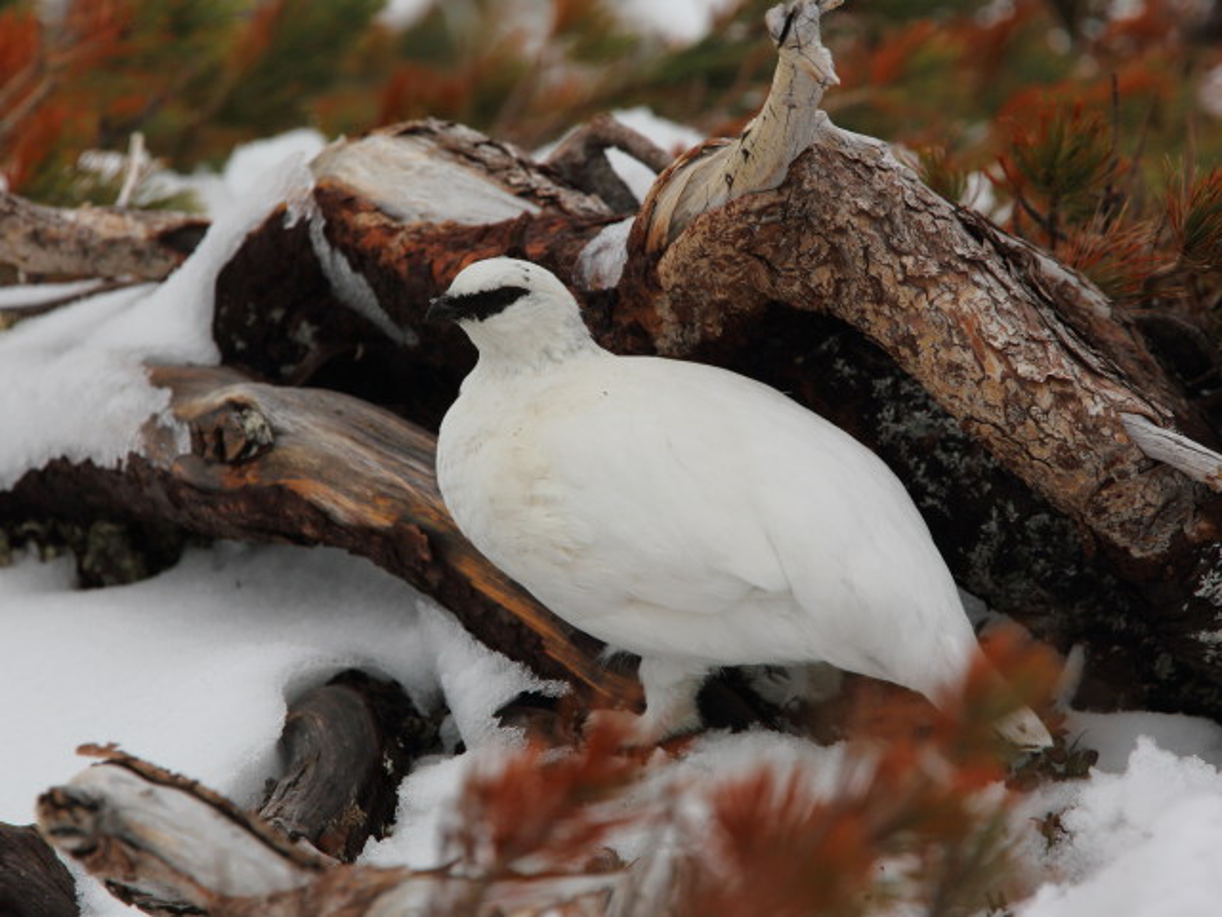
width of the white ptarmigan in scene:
12.8 centimeters
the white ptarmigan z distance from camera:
74.8 centimeters
